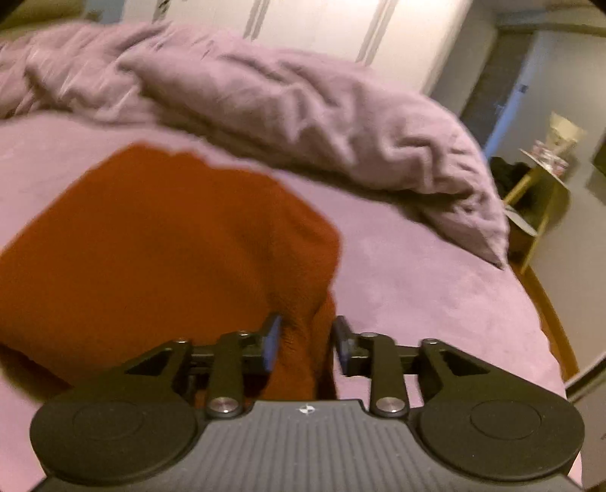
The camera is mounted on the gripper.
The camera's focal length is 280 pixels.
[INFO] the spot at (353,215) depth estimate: 13.3 in.
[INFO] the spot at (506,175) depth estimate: 64.3 in.
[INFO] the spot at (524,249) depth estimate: 64.3 in.
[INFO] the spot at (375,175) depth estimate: 14.6 in.
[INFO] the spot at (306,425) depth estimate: 2.0 in.
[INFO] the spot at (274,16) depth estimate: 55.2 in.
